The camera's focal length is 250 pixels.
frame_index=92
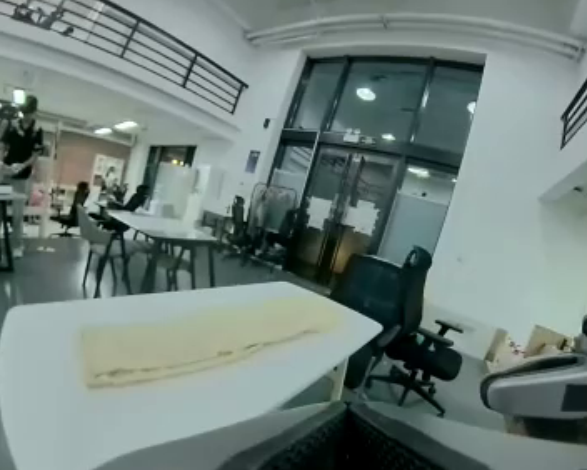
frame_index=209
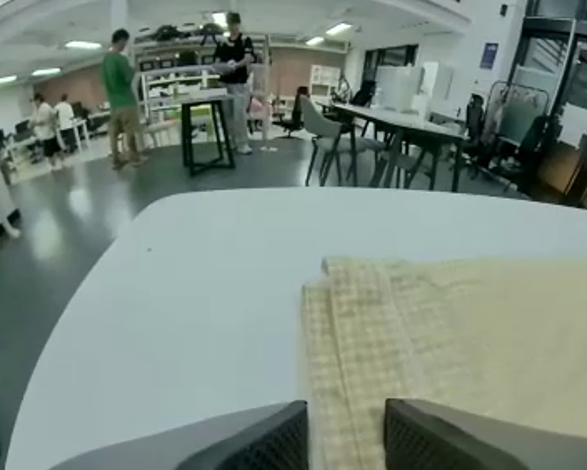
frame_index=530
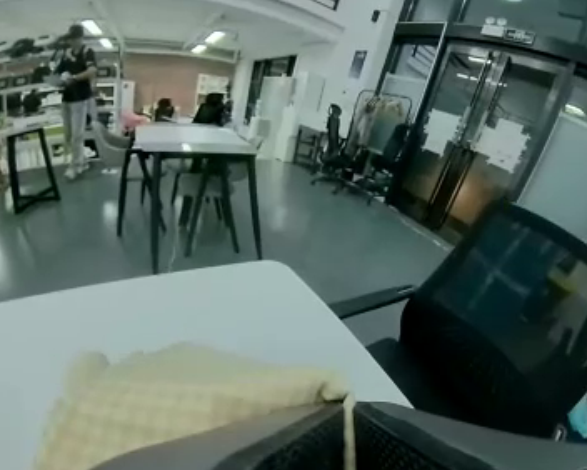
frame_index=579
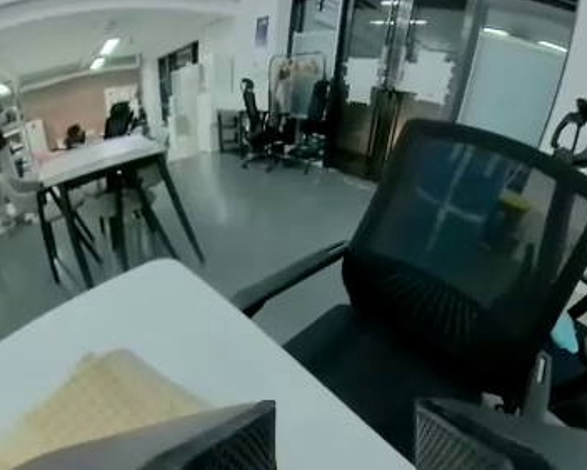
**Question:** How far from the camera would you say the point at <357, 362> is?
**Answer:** Looks like 1.8 ft.

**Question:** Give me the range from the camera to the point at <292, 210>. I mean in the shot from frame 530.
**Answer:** It's roughly 9.3 ft from the lens.

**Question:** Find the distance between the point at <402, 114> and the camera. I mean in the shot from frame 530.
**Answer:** The depth is 10.2 ft.

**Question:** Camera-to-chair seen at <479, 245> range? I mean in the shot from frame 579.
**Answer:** 1.5 ft from the camera.

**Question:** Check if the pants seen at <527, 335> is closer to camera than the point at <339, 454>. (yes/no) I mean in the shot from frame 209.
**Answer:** no

